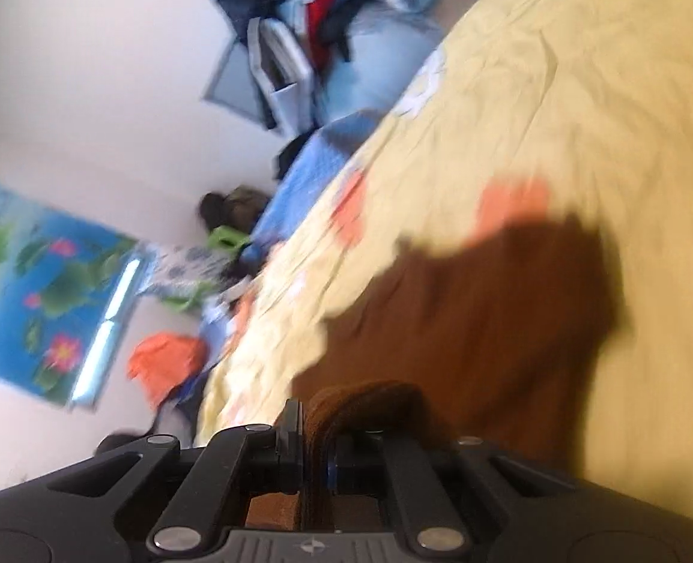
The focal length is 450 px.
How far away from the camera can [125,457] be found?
0.251 feet

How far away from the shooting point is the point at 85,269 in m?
2.428

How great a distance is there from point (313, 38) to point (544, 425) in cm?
184.7

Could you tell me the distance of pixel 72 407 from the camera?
200.1 centimetres

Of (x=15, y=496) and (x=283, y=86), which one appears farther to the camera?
(x=283, y=86)

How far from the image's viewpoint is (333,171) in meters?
0.953

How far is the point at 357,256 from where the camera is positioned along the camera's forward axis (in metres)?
0.508

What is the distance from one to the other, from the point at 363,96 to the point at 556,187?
164.2 cm

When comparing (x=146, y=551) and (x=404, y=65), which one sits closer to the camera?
(x=146, y=551)

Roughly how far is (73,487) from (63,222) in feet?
9.954

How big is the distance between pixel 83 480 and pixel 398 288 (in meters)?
0.332

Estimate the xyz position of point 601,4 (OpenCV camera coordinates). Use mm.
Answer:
(190, -203, 241)

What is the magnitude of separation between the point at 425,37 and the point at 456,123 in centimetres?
148.1

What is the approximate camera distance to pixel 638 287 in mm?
174

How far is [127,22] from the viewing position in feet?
6.643

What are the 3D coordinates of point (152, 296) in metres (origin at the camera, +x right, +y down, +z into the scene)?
(-1.177, 0.082, 2.554)

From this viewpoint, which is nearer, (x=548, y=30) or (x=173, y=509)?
(x=173, y=509)

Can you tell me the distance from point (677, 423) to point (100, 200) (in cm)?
322.2

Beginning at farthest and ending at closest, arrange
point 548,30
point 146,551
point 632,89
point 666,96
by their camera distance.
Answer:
point 548,30, point 632,89, point 666,96, point 146,551

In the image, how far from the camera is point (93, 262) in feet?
8.134

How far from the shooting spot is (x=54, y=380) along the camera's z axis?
2.012 metres

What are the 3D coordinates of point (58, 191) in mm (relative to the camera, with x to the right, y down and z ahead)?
(-1946, -647, 2562)

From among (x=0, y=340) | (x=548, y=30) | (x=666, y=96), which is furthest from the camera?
(x=0, y=340)
